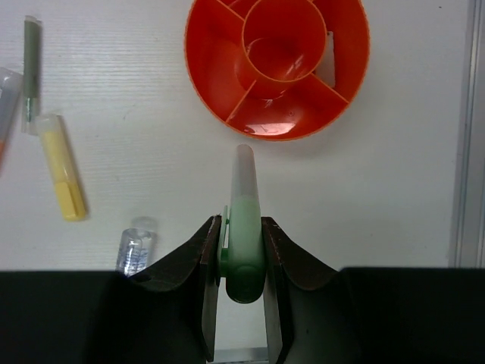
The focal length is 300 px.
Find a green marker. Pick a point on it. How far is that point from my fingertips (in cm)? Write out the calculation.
Where the fingertips would meet: at (239, 222), depth: about 14.9 cm
Green marker: at (32, 26), depth: about 30.1 cm
Forward = object depth - fingertip depth = 30.1 - 14.9 = 15.2 cm
Right of the fingertips: about -21.1 cm
Down from the fingertips: about -17.7 cm
Total distance = sqrt(forward^2 + right^2 + down^2) = sqrt(15.2^2 + (-21.1)^2 + (-17.7)^2) = 31.5 cm
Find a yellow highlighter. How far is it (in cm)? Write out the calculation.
Location: (49, 129)
Opposite edges: (45, 115), (76, 220)
Size in the image = sqrt((76 - 45)^2 + (220 - 115)^2) = 109 px
Real size: about 11.6 cm
Depth = focal length * real size / size in the image = 300 * 11.6 / 109 = 31.9 cm
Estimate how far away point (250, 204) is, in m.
0.14
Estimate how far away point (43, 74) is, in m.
0.31
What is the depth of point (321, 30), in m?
0.22
